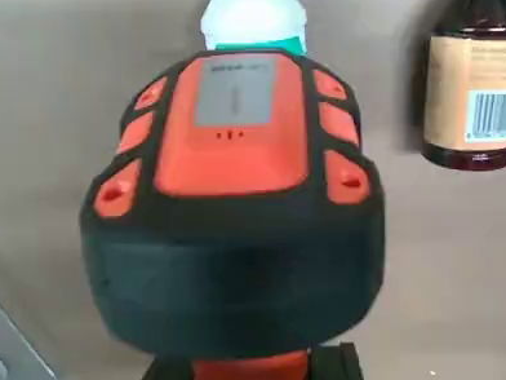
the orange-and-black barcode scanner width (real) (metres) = 0.050
